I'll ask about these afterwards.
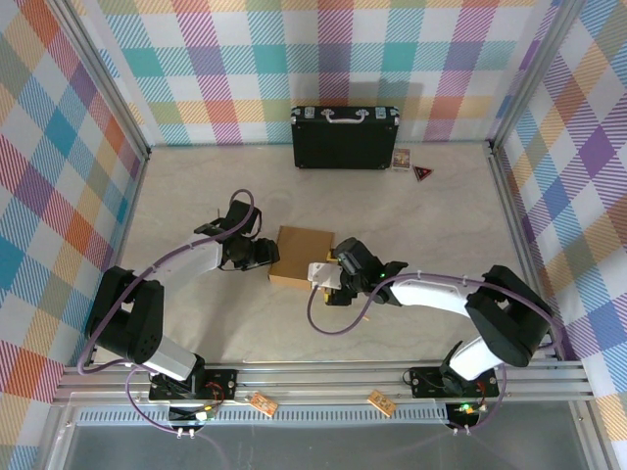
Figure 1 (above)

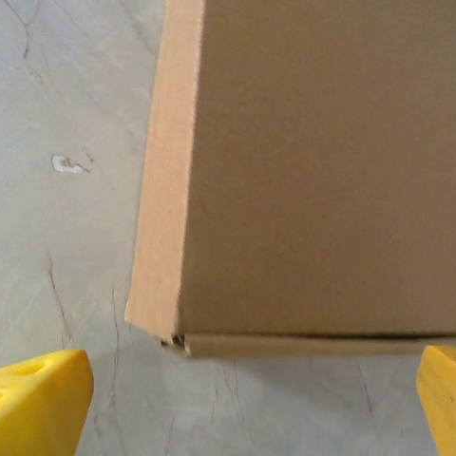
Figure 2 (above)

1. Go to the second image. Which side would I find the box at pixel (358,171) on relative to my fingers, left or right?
right
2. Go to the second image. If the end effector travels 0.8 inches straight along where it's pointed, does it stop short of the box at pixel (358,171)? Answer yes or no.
Yes
